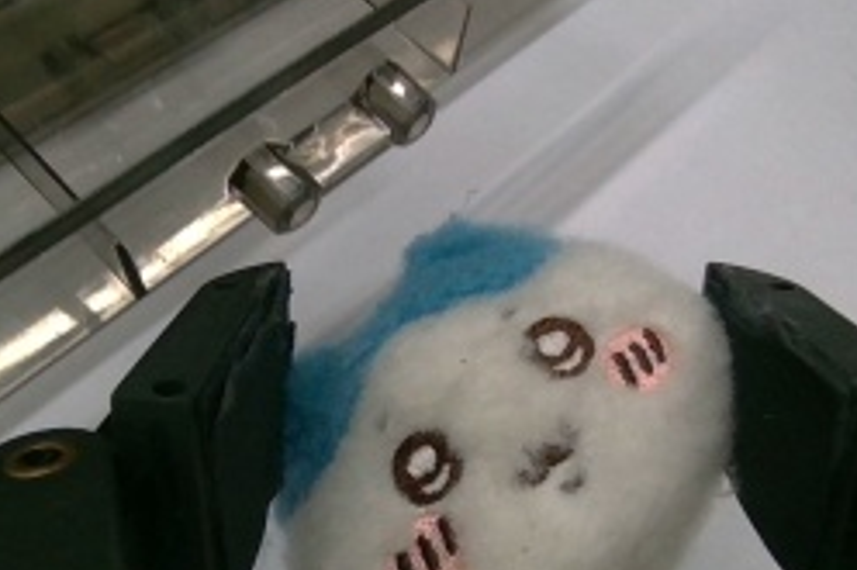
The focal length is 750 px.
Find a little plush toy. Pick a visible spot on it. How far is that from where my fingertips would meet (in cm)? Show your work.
Where the fingertips would meet: at (510, 364), depth ≈ 11.4 cm
Little plush toy: at (509, 416), depth ≈ 7.7 cm
Ahead = object depth - fingertip depth = 7.7 - 11.4 = -3.7 cm
Right of the fingertips ≈ -0.3 cm
Down from the fingertips ≈ 0.3 cm
Distance = √(ahead² + right² + down²) = √((-3.7)² + (-0.3)² + 0.3²) = 3.7 cm
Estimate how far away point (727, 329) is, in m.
0.091
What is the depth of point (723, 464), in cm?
8.5
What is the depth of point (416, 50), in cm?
12.4
